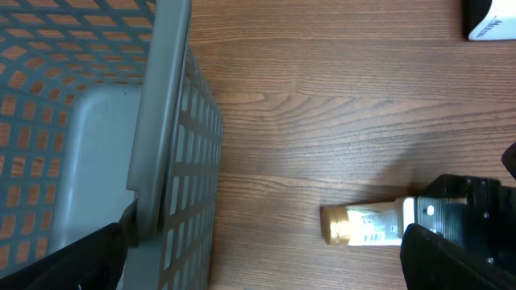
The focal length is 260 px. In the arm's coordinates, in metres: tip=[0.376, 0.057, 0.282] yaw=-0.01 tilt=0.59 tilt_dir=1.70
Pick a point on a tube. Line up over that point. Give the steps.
Tube: pixel (363, 225)
Where the gripper would land: (276, 194)
Error right in the image ~ 0.105 m
Error up in the image ~ -0.033 m
Image right, in the arm's axes = (cos(yaw), sin(yaw)) = (cos(-0.01), sin(-0.01)) = (1.000, -0.010)
Image up, in the arm's axes = (-sin(yaw), cos(yaw)) = (0.010, 1.000)
Move = error right * image right + error up * image up = 0.105 * (1.000, -0.010) + (-0.033) * (0.010, 1.000) = (0.105, -0.034) m
Target = tip + move = (0.376, 0.057) + (0.105, -0.034) = (0.481, 0.023) m
Length of the move = sqrt(0.105**2 + (-0.034)**2) = 0.110 m
Lined up already (within 0.02 m)? 0.110 >= 0.02, so no
